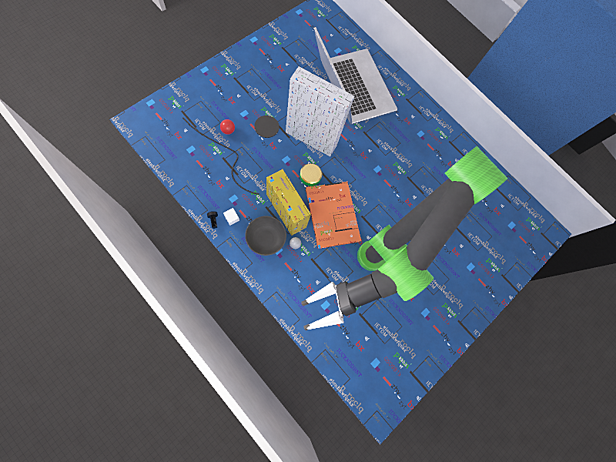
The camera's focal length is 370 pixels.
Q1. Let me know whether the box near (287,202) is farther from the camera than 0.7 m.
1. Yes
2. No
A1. 1

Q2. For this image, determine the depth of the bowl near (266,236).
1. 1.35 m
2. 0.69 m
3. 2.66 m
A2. 1

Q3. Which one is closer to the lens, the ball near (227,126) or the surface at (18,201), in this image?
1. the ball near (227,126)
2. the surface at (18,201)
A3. 1

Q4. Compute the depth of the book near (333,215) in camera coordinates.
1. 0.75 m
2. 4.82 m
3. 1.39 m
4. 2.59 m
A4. 3

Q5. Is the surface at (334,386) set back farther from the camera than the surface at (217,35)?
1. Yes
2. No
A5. 2

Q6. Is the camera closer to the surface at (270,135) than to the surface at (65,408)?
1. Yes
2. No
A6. 1

